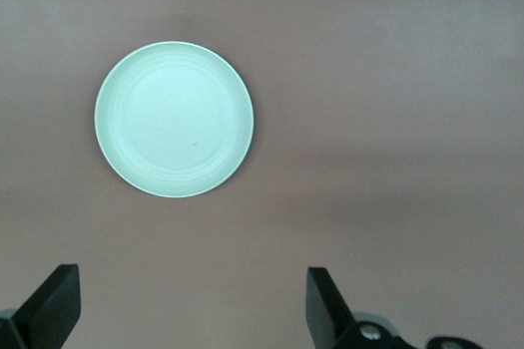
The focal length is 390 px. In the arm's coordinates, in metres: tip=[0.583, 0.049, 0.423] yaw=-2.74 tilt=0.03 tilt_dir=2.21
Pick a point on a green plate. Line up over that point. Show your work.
Green plate: pixel (174, 108)
Going straight down, the gripper lands at: (210, 136)
Offset right in the picture ≈ -0.052 m
Offset up in the picture ≈ 0.043 m
Picture right, in the arm's axes = (cos(yaw), sin(yaw)) = (cos(-2.74), sin(-2.74)) = (-0.920, -0.391)
Picture up, in the arm's axes = (-sin(yaw), cos(yaw)) = (0.391, -0.920)
Move = offset right * picture right + offset up * picture up = -0.052 * (-0.920, -0.391) + 0.043 * (0.391, -0.920) = (0.065, -0.019) m
Goal = tip + move = (0.583, 0.049) + (0.065, -0.019) = (0.648, 0.030) m
Distance to move = sqrt(0.065^2 + (-0.019)^2) = 0.068 m
Lined up before moving (within 0.02 m)? 0.068 >= 0.02, so no
